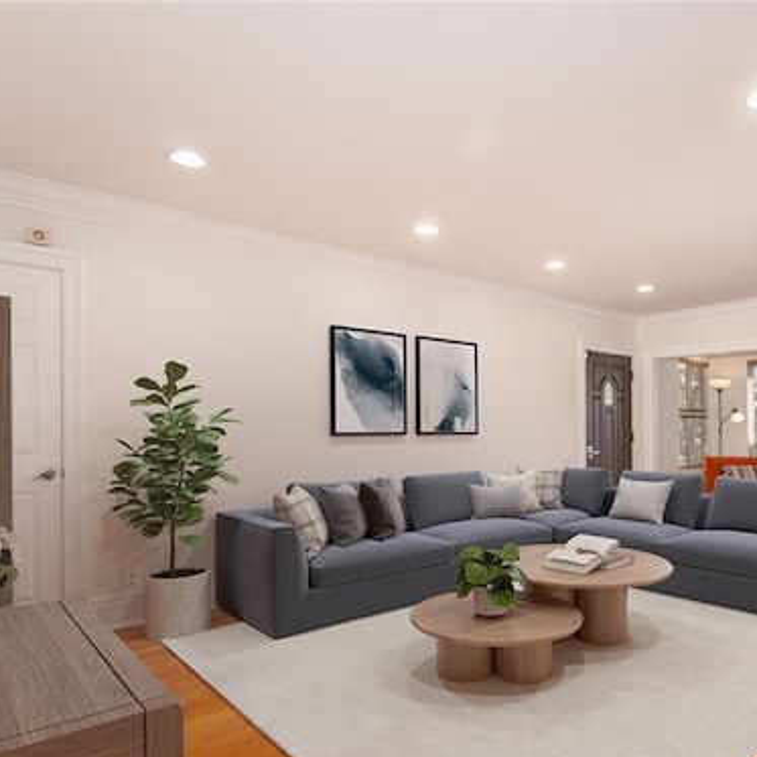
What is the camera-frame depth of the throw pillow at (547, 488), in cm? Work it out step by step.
Edge pixels: (549, 469), (549, 508)
True size across the view ~ 35.0 cm
Size in pixels = 508 - 469 = 39 px
Focal length ~ 620 px
Depth = focal length * true size / size in pixels = 620 * 35.0 / 39 = 556.4 cm
